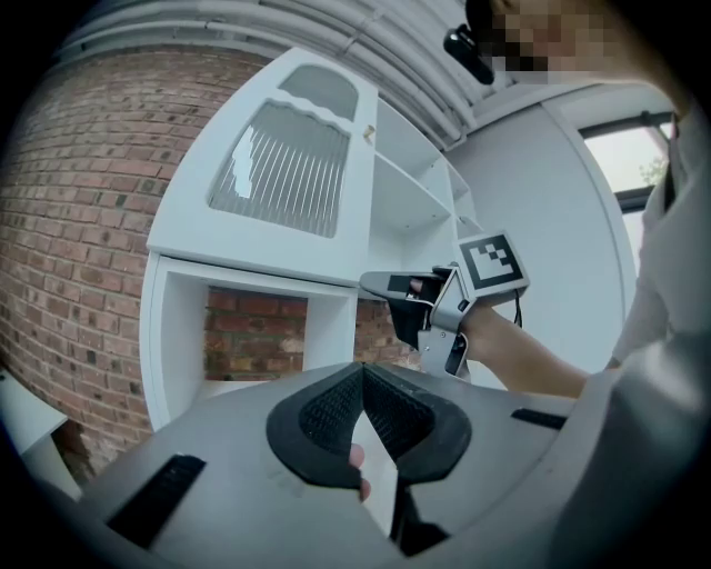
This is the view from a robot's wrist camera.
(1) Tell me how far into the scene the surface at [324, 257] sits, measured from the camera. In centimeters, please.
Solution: 22.8 centimeters
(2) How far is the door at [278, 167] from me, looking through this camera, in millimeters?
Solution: 202 millimeters
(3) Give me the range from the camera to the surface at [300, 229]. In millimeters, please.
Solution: 214 millimeters
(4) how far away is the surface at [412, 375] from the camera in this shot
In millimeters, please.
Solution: 88 millimeters
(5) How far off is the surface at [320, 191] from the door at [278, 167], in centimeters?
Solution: 7.3 centimeters
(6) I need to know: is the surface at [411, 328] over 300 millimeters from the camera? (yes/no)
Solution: no
